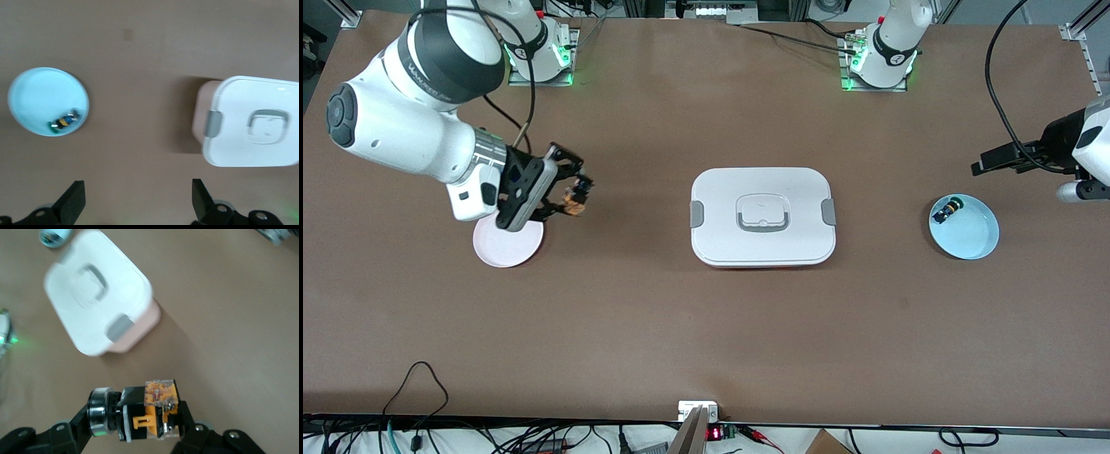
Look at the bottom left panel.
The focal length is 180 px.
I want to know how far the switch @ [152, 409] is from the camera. Somewhere near 12.8 cm.
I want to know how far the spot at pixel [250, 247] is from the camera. Somewhere near 49.0 cm.
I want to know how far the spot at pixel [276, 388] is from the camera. Somewhere near 41.0 cm.
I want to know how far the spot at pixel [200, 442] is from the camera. Somewhere near 9.8 cm.
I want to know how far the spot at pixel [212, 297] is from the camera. Somewhere near 50.5 cm.
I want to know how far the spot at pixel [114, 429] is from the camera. Somewhere near 13.2 cm.
